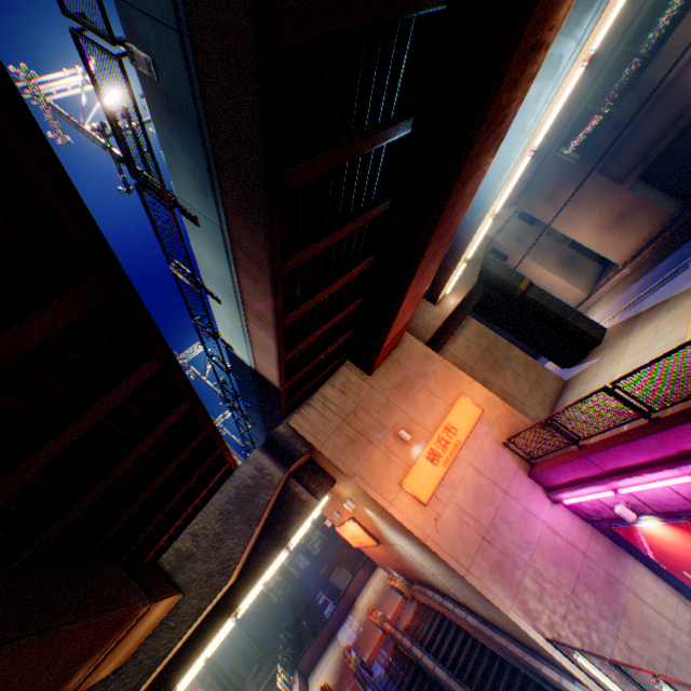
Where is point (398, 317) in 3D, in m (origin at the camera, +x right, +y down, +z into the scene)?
(1.68, -0.86, 10.85)

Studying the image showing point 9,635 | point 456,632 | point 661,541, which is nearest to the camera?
point 9,635

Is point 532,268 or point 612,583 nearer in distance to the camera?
point 612,583

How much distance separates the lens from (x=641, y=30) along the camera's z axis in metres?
18.4

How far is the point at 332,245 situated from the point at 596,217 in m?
25.0

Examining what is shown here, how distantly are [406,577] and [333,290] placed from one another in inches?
638

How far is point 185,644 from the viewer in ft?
34.3

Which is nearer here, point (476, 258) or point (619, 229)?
point (476, 258)

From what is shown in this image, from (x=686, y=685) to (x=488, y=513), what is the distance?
557 centimetres

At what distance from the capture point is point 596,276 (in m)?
28.9

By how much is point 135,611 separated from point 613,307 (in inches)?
1026

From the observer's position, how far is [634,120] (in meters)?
19.9

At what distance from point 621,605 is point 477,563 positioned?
471 centimetres

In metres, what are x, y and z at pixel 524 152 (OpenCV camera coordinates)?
(5.50, -5.94, 10.64)

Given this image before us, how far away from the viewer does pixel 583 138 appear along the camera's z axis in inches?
893

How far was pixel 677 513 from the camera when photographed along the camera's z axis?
30.5ft

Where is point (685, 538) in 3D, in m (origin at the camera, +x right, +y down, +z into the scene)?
(9.35, 5.31, 9.52)

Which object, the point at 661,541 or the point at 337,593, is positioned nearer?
the point at 661,541

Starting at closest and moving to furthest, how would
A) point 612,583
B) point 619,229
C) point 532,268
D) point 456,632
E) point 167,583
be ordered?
point 167,583, point 612,583, point 456,632, point 619,229, point 532,268

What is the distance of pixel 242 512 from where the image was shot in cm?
1119

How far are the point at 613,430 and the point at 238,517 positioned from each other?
12.7 metres

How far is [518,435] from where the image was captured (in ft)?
41.1

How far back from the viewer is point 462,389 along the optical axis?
559 inches
